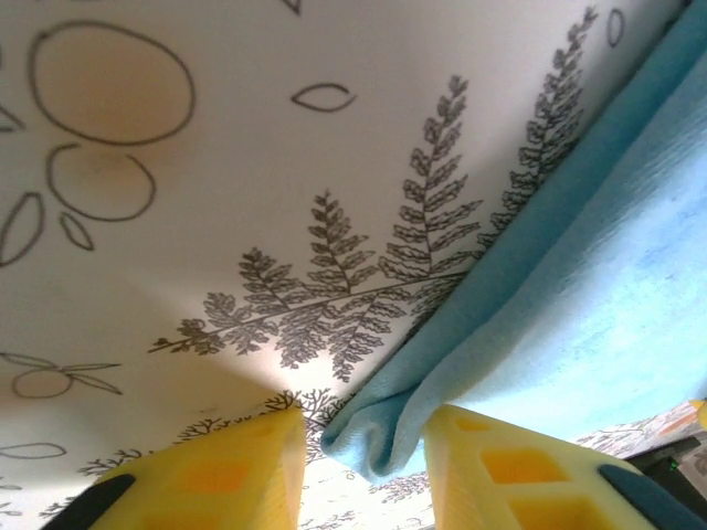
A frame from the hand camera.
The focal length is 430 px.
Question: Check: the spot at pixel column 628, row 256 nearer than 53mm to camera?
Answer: nope

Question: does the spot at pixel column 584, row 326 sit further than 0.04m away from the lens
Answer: yep

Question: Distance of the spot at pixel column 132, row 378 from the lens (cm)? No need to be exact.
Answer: 6cm

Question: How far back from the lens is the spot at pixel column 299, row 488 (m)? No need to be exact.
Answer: 0.09m

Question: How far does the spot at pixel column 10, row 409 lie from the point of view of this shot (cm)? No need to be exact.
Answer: 6cm

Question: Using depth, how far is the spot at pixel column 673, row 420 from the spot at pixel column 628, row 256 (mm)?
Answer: 350mm

